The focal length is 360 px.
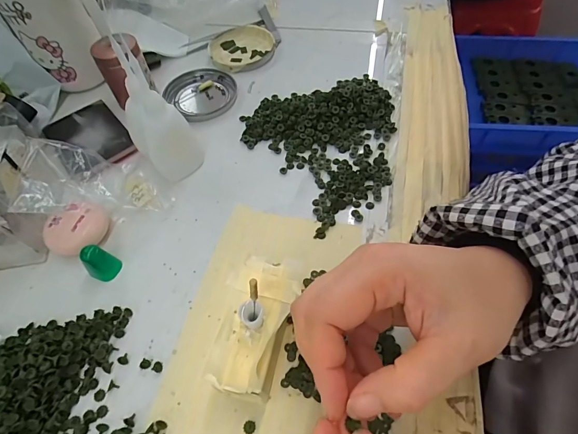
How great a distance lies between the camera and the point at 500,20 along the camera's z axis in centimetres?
112.4

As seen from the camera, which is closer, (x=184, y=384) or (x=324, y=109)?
(x=184, y=384)

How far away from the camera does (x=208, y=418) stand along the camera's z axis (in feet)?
0.743

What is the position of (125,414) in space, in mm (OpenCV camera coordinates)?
(-103, 124, 229)

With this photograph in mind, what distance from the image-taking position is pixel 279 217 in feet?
1.009

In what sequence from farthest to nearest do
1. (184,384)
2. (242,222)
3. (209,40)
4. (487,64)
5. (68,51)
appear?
(487,64)
(209,40)
(68,51)
(242,222)
(184,384)

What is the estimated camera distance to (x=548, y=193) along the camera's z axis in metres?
0.229

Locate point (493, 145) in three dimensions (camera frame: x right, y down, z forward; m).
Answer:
(0.462, -0.162, 0.824)

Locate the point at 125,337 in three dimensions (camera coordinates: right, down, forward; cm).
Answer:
(-11.5, 8.5, 25.8)

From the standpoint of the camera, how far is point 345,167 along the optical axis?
33.0 cm

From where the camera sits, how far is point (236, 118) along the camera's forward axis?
1.247ft

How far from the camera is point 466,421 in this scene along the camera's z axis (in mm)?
216

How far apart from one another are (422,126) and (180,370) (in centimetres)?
29.4

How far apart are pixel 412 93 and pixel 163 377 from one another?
34.3cm

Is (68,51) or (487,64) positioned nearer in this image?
(68,51)

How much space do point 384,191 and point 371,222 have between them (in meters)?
0.034

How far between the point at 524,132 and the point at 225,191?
2.464ft

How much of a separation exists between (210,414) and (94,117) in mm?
321

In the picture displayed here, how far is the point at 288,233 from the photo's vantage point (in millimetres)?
298

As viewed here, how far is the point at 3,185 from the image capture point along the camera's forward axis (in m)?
0.264

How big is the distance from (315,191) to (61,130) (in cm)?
27.9

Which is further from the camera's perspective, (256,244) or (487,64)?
(487,64)

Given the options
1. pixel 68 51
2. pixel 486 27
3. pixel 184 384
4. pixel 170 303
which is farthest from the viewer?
pixel 486 27
